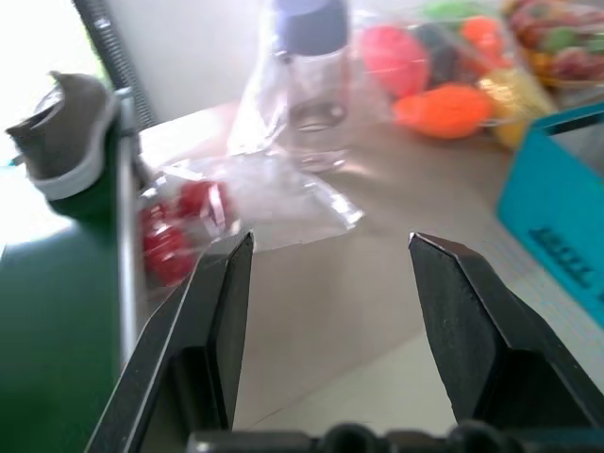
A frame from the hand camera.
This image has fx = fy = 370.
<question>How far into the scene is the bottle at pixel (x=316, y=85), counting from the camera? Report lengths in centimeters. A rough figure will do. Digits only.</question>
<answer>32</answer>
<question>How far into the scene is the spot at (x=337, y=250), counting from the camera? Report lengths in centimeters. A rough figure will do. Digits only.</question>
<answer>30</answer>
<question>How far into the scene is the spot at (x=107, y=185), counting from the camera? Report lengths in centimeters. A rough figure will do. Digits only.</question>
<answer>29</answer>
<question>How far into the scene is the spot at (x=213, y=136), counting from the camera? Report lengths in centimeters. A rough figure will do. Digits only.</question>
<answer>43</answer>
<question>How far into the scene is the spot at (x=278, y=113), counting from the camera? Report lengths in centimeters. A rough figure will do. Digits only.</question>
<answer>36</answer>
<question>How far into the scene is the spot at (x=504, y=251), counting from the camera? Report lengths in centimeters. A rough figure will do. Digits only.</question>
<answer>28</answer>
